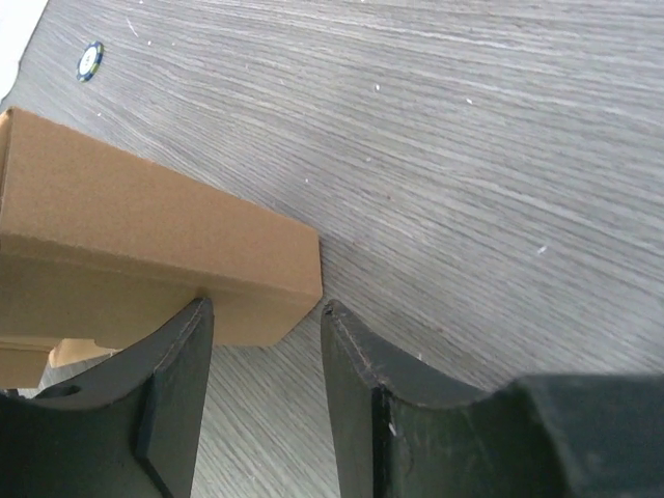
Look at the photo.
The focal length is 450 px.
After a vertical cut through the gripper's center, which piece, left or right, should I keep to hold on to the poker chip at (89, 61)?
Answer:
left
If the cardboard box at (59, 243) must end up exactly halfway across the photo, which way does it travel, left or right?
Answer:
right
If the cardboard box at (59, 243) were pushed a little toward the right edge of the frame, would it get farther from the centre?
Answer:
no
